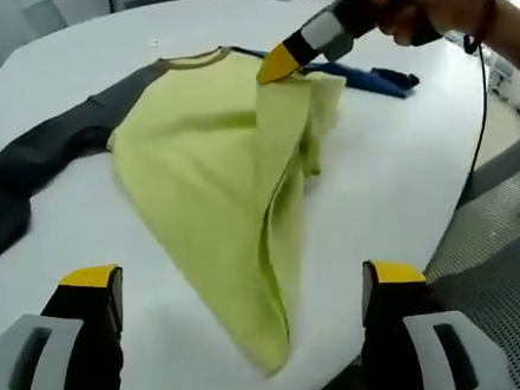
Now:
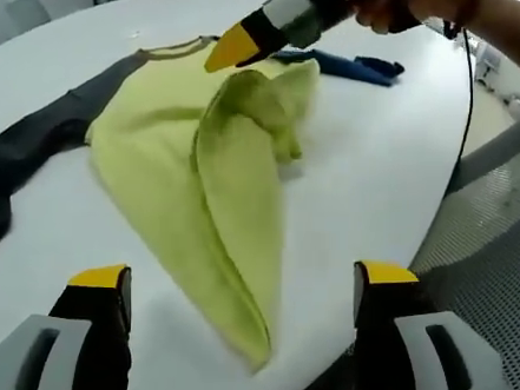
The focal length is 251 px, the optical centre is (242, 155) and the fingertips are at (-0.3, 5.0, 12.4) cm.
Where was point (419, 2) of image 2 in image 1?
[440, 17]
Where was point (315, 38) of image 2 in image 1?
[343, 53]
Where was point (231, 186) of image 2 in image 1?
[254, 197]
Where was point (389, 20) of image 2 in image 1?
[411, 33]
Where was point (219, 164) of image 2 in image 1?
[245, 175]
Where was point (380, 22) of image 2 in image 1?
[402, 35]
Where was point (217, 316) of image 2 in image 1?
[234, 322]
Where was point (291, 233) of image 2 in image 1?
[311, 243]
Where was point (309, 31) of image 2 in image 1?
[340, 48]
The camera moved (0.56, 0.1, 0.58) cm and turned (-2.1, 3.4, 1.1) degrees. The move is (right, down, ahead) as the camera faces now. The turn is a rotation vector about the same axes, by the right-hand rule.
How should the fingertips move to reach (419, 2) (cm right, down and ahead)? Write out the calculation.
Same point in image 1: (440, 17)
Lens distortion: too large to triangulate
Depth by eye ≈ 13.2 cm
Right of the camera ≈ 13.8 cm
Down from the camera ≈ -12.0 cm
From the fingertips = (right, down, depth) − fingertips = (13.8, -12.0, 13.2) − (-0.3, 5.0, 12.4) = (14.1, -17.0, 0.8) cm
Would closing now pinch that exact spot? no
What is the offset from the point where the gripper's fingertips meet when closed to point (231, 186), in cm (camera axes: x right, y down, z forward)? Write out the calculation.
Same point in image 1: (254, 197)
Lens distortion: small
Without the rotation = (254, 197) rotated by (2.1, -3.4, -1.1) degrees = (240, 187)
Disparity in x = 240 − 231 = 9 px, too small to triangulate
Depth by eye ≈ 19.7 cm
Right of the camera = (x − centre x) × depth / focal length = (231 − 242) × 19.7 / 251 = -0.9 cm
Down from the camera = (y − centre y) × depth / focal length = (186 − 155) × 19.7 / 251 = 2.4 cm
From the fingertips = (right, down, depth) − fingertips = (-0.9, 2.4, 19.7) − (-0.3, 5.0, 12.4) = (-0.6, -2.6, 7.3) cm
Would closing now pinch that exact spot? no
